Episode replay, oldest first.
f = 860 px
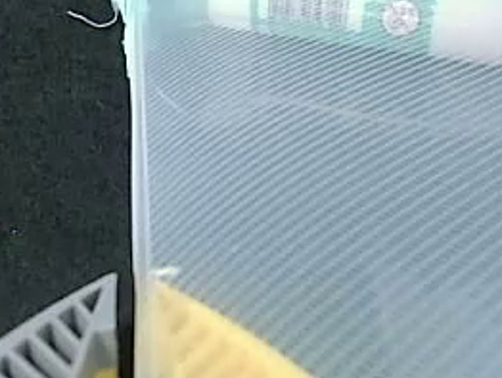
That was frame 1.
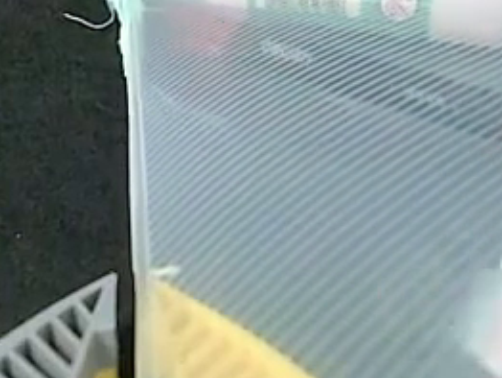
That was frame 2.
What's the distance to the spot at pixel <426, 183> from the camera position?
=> 22.4 cm or so.
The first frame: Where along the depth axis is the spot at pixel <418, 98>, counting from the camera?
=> It's roughly 24.1 cm from the lens.
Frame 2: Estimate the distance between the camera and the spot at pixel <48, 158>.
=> Roughly 25.8 cm.
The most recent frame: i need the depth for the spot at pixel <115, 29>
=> About 25.9 cm from the camera.
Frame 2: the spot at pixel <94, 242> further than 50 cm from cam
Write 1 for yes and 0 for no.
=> 0
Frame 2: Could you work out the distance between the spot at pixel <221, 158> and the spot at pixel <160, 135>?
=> I'd say 1.9 cm.
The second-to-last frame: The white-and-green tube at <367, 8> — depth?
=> The camera is 24.8 cm from the white-and-green tube at <367, 8>.
